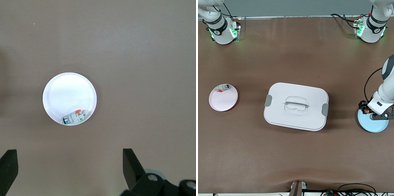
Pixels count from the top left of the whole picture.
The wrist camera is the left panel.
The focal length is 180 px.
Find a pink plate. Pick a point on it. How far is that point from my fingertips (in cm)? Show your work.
Where the fingertips would meet: pixel (70, 151), depth ≈ 16.4 cm
Pink plate: pixel (67, 93), depth ≈ 61.9 cm
Forward = object depth - fingertip depth = 61.9 - 16.4 = 45.5 cm
Right of the fingertips ≈ -4.0 cm
Down from the fingertips ≈ -3.8 cm
Total distance = √(forward² + right² + down²) = √(45.5² + (-4.0)² + (-3.8)²) = 45.8 cm
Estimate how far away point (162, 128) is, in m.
0.630
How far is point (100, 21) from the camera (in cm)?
58.9
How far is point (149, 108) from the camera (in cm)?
62.2
